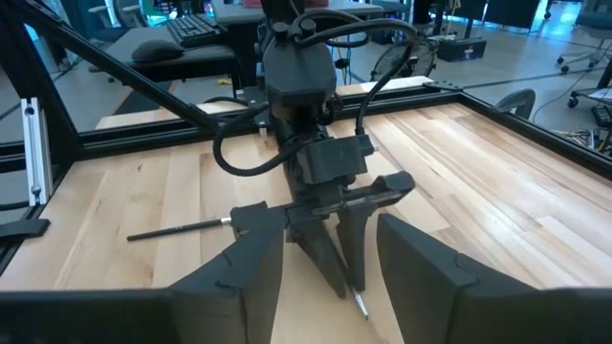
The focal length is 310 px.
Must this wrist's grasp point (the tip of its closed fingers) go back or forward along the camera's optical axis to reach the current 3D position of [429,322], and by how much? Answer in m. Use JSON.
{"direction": "back", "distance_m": 0.037}

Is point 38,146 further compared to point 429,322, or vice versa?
point 38,146

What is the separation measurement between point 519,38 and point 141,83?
5670 millimetres

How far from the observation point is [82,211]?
38.6 cm

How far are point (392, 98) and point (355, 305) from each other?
18.32 inches

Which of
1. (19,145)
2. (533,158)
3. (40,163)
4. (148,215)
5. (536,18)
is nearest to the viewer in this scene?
(148,215)

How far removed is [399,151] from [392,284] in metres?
0.415

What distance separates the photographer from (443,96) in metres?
0.628

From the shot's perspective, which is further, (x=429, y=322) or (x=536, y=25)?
(x=536, y=25)

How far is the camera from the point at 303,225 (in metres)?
0.273

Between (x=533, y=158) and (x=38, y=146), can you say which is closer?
(x=38, y=146)

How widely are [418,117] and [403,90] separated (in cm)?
10.2

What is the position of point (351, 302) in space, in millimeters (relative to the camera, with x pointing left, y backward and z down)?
(-42, -271, 113)

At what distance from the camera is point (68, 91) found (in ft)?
10.772

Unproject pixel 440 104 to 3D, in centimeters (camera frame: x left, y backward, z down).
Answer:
(-27.9, -62.9, -14.1)

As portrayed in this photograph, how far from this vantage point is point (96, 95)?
10.278 ft

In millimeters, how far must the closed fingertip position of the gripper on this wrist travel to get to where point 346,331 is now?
180

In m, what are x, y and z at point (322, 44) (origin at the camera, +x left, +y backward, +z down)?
(-0.016, -0.259, -0.108)

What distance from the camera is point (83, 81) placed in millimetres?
3559

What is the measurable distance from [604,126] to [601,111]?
24.9 centimetres

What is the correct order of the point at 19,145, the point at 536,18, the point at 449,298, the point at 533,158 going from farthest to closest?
the point at 536,18
the point at 19,145
the point at 533,158
the point at 449,298

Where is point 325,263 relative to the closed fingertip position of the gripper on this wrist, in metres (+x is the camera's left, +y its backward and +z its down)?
(-0.009, -0.166, 0.061)

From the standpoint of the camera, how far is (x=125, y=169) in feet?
1.520

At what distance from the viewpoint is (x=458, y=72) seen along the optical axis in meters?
3.440

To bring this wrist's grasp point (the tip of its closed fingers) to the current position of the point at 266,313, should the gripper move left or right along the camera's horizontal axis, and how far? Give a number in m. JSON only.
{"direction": "left", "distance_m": 0.020}

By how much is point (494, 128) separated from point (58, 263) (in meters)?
0.649

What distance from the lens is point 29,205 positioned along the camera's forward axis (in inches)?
15.62
